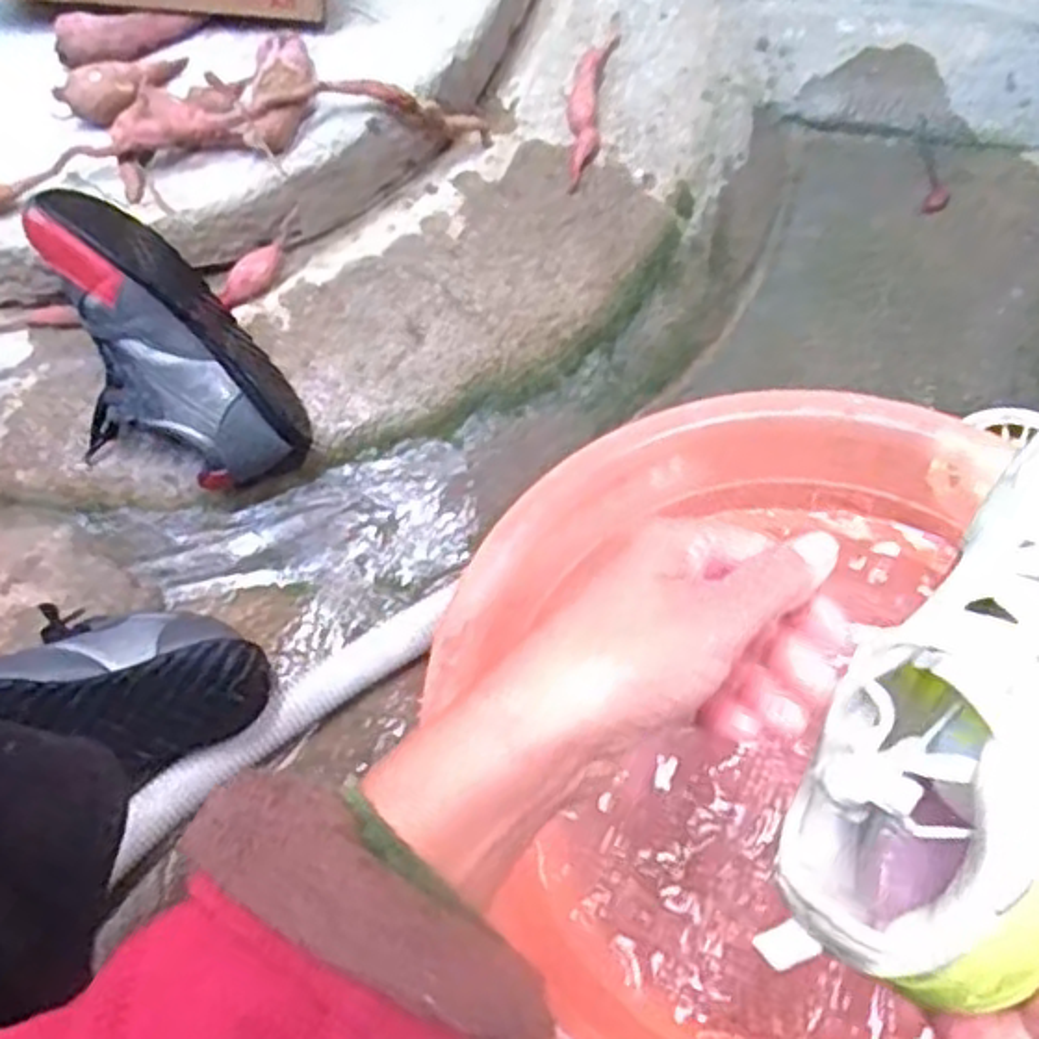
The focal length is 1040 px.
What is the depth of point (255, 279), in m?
0.774
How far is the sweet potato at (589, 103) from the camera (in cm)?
88.9
